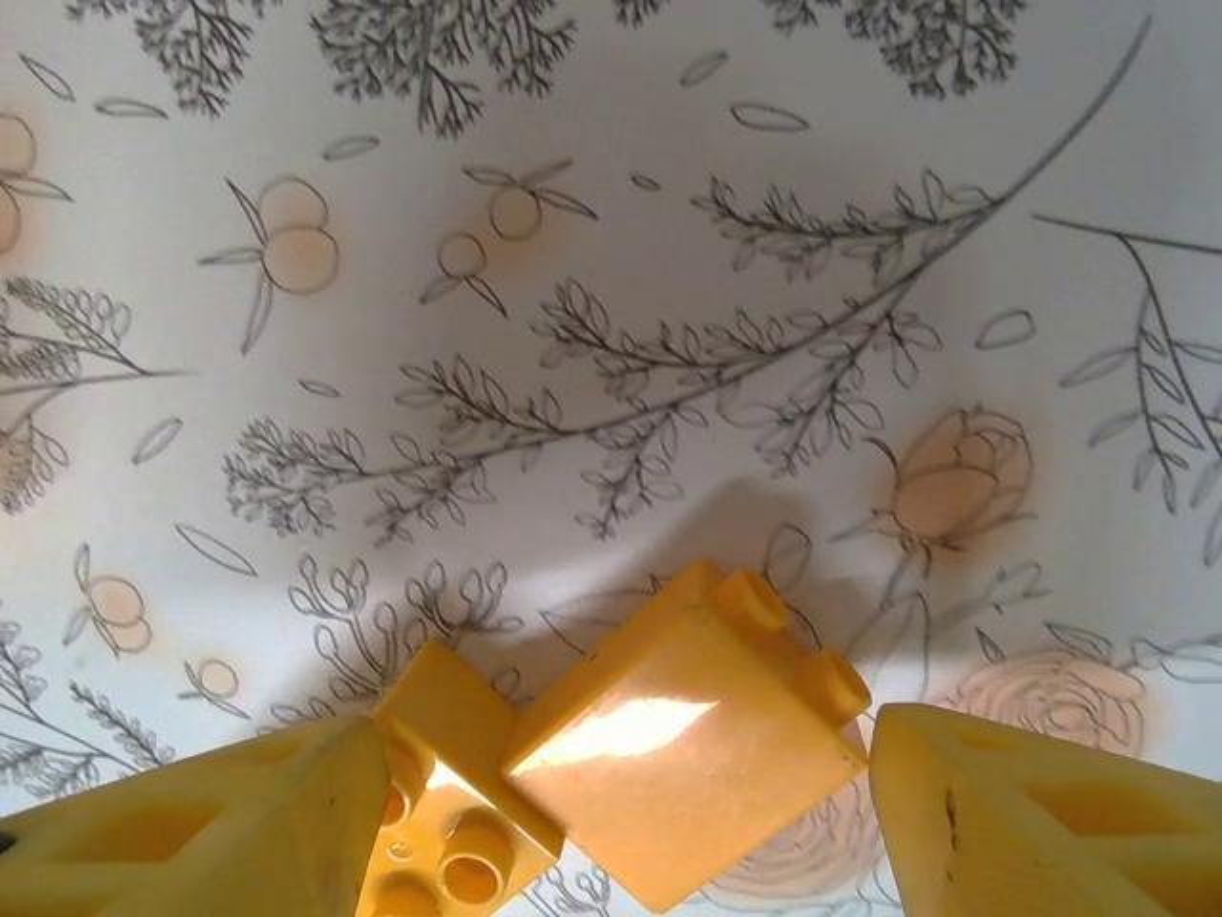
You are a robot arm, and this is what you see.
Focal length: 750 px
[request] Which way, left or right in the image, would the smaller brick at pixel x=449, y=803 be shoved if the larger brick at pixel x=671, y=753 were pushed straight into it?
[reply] left
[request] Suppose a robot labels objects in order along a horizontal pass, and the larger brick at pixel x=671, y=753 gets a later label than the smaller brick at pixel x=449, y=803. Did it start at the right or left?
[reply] left
